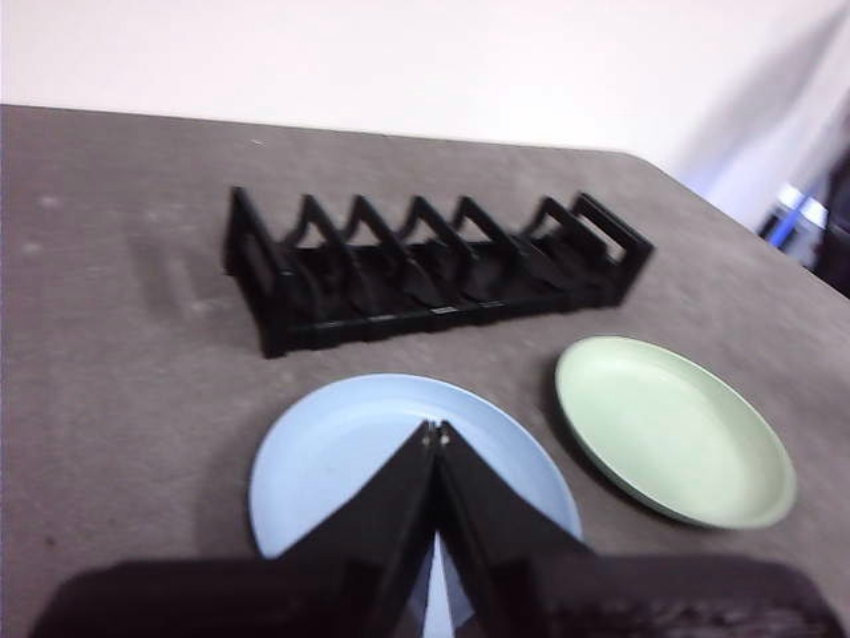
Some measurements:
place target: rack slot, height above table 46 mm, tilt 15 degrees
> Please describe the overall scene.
A dark gripper is at the bottom of the view, above a brownish-grey tabletop. Two plates, one light blue and one pale green, sit in front of a black slotted rack. A pale wall is visible behind the table.
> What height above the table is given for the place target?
46 mm
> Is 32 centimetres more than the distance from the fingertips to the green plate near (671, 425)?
No
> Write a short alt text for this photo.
A robot gripper reaches over a tabletop holding two plates and a black rack.
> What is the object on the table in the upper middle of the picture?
It is a black rack with a row of upright dividers.
